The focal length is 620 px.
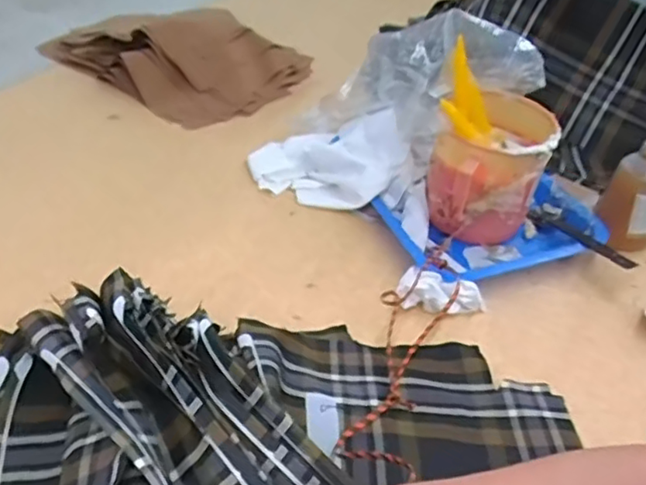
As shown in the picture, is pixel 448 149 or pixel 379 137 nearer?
pixel 448 149

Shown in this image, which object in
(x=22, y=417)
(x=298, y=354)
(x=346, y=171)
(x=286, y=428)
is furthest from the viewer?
(x=346, y=171)

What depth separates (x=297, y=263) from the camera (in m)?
0.63

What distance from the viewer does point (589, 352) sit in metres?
0.56

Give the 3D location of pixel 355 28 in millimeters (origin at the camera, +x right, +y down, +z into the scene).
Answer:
(75, -502, 1458)

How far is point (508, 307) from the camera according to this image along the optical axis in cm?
59.0

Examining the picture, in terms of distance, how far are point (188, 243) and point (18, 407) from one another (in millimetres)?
239

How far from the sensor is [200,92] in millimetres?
805

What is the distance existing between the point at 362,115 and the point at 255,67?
0.656 feet

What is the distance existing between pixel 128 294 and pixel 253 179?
1.018 feet

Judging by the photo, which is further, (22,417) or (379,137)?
(379,137)

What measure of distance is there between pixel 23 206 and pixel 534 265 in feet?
1.77

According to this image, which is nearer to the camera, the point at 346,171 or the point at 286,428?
the point at 286,428

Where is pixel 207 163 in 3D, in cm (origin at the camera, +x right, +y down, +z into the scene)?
(-13.8, -9.6, 74.8)

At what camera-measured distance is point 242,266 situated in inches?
24.16

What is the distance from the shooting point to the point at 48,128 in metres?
0.77

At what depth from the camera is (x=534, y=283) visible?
622 mm

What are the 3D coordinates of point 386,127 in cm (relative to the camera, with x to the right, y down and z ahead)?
(7.3, -13.2, 71.4)

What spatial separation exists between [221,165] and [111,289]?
328 mm

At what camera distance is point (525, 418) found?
49.6 cm

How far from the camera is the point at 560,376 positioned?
537mm

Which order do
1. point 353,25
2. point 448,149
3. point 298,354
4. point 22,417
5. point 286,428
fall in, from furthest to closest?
point 353,25 > point 448,149 > point 298,354 > point 22,417 > point 286,428

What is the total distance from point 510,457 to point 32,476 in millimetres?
340
